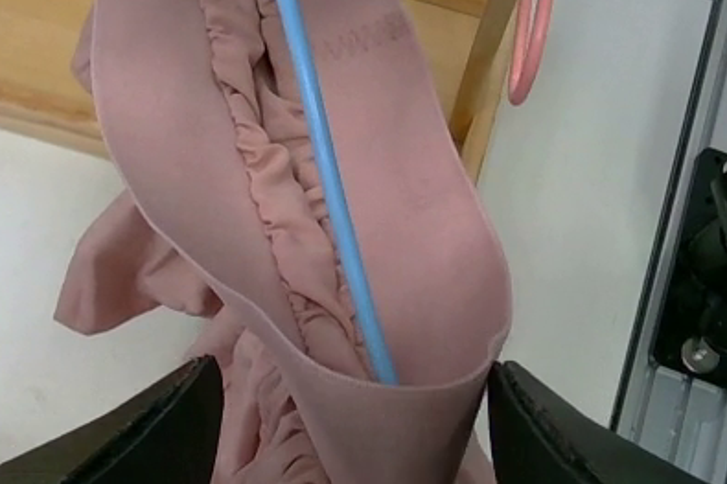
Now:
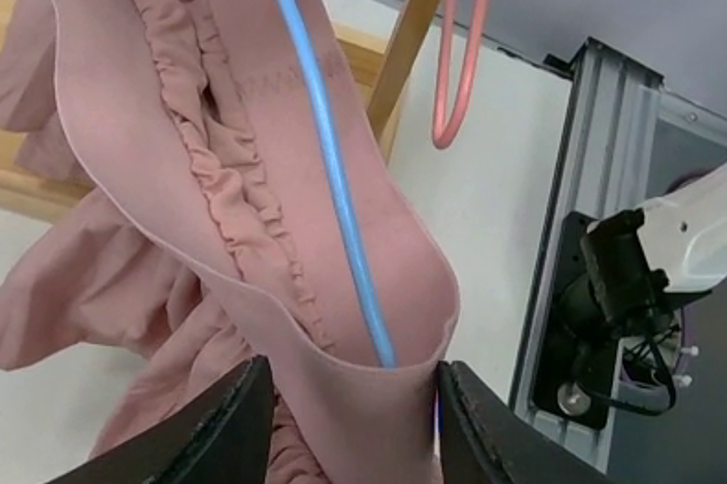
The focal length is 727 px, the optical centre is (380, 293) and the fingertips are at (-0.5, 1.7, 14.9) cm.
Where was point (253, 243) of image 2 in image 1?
[292, 227]
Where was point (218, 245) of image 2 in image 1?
[254, 228]
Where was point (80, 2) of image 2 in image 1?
out of view
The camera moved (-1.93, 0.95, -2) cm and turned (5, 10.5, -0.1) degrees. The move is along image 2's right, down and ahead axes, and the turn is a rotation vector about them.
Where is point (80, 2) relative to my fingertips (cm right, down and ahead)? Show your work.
Match in image 1: out of view, so can't triangulate
Depth by eye ~ 22.7 cm
Right of the camera ~ -9.5 cm
Down from the camera ~ -9.2 cm
From the fingertips = (right, down, depth) - fingertips = (-9.5, -9.2, 22.7) - (-0.5, 1.7, 14.9) = (-9.0, -10.9, 7.8) cm
Between the fingers? no
